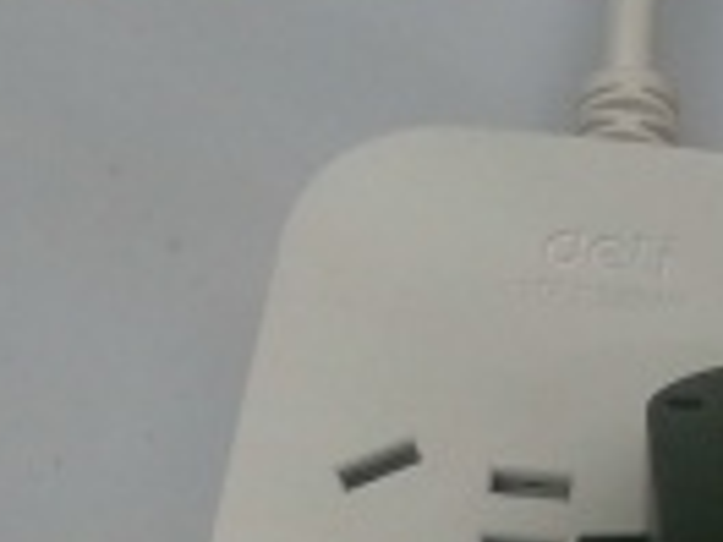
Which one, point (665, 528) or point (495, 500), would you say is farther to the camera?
point (495, 500)

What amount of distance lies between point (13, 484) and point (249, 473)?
0.05 meters

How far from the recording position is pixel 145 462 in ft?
0.49

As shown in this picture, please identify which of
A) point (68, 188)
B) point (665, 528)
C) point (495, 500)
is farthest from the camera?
point (68, 188)

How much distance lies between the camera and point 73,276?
6.44 inches

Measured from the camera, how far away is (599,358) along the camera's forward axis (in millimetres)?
115

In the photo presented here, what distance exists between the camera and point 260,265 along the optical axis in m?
0.16

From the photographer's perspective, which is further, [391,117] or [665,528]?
[391,117]

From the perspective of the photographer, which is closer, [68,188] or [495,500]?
[495,500]

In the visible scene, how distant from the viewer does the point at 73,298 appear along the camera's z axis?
162 mm

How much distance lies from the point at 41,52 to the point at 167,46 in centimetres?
1.7

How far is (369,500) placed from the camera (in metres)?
0.11

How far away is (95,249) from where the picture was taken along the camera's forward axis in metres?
0.17

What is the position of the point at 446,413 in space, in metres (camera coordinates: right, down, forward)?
(0.008, 0.014, 0.114)

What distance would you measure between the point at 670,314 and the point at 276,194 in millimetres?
66

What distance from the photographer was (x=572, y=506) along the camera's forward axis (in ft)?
0.35

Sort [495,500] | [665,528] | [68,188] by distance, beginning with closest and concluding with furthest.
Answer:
[665,528]
[495,500]
[68,188]

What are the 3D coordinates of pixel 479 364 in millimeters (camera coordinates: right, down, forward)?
(12, 9, 117)

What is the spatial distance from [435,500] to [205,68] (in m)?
0.09

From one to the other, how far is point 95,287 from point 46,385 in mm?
14

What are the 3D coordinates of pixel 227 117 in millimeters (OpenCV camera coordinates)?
(-17, -21, 174)

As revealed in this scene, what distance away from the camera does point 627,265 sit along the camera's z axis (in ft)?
0.39
